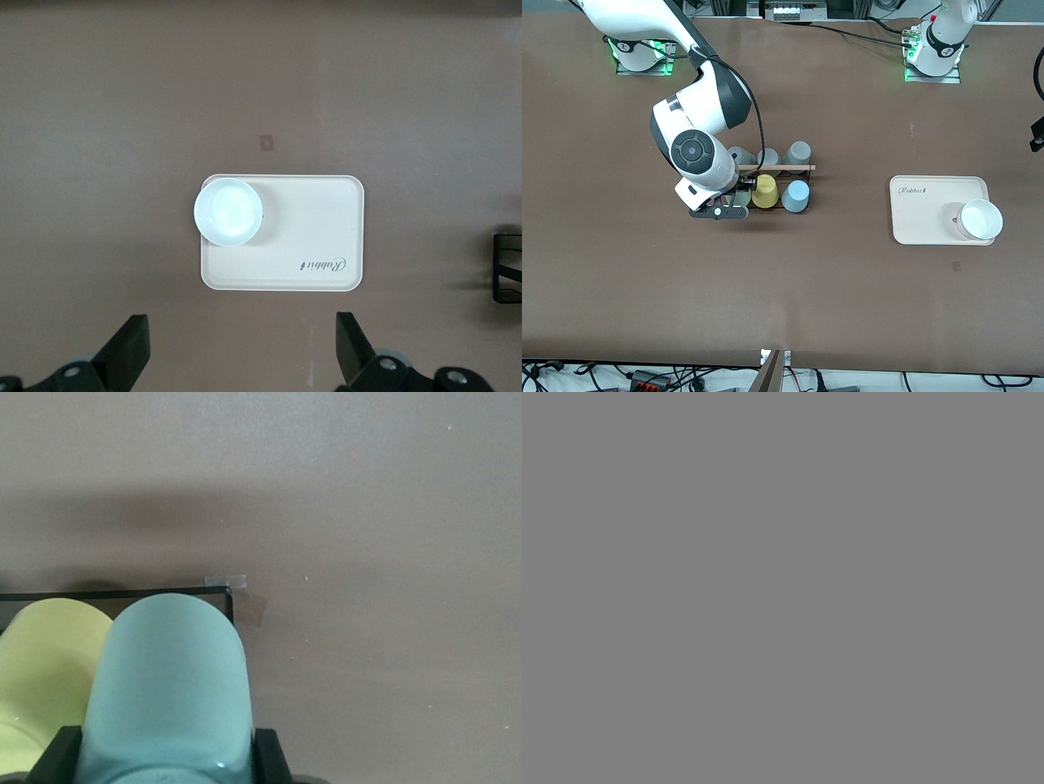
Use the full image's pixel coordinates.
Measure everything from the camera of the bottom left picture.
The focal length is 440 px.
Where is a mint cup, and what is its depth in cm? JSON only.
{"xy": [166, 713], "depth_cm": 13.8}
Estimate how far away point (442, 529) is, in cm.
30.8
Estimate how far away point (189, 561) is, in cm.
32.0
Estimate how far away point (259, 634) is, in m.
0.337
